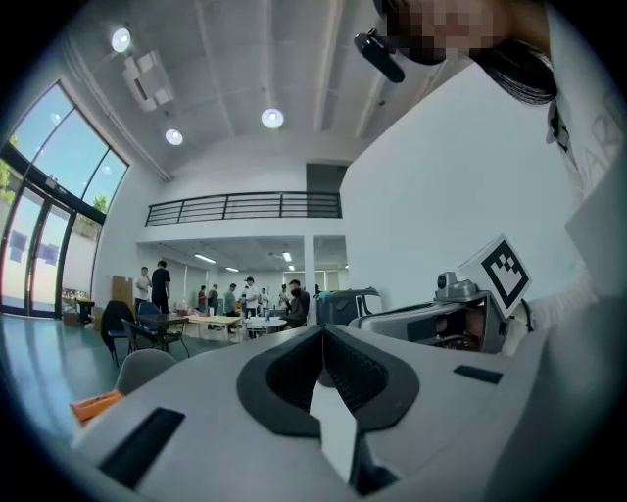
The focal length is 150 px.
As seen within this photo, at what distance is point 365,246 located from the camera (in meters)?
2.517

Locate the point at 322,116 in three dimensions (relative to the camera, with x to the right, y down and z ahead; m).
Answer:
(0.118, -3.754, 3.252)

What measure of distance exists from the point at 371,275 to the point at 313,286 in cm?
140.8

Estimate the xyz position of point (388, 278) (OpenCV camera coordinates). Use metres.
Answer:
(0.925, 0.364, 1.837)

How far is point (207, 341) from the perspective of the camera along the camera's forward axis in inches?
97.31

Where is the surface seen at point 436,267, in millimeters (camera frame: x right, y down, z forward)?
(1082, 144, 1146)

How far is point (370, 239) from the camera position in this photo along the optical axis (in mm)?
2368

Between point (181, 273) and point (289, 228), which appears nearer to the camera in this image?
point (289, 228)

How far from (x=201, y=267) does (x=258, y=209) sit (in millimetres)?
3899

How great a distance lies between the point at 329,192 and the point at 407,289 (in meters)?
3.182

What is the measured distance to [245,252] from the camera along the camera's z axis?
4074 millimetres

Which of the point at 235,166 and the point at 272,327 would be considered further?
the point at 235,166

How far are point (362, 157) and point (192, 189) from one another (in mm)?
4599

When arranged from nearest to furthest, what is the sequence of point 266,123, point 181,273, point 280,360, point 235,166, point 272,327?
point 280,360 < point 272,327 < point 266,123 < point 235,166 < point 181,273

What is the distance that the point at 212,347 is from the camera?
221.1 centimetres

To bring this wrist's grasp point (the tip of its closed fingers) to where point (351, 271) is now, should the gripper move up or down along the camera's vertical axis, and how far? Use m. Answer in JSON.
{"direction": "down", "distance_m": 0.373}

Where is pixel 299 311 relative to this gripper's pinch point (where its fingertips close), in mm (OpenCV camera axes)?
(-324, 933, 2216)

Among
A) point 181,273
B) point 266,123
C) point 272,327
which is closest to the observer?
point 272,327

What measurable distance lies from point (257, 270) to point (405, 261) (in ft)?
17.101

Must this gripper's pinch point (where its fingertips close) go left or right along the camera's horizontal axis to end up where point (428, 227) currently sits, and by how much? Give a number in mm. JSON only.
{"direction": "right", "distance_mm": 1068}

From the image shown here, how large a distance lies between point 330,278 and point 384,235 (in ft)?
10.907

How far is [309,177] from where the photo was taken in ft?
12.770

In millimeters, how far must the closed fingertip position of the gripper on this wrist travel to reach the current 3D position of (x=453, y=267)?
1414

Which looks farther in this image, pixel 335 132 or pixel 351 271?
pixel 335 132

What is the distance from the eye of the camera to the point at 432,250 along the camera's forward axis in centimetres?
119.7

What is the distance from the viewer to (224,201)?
3.335 metres

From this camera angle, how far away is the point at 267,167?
3.701 metres
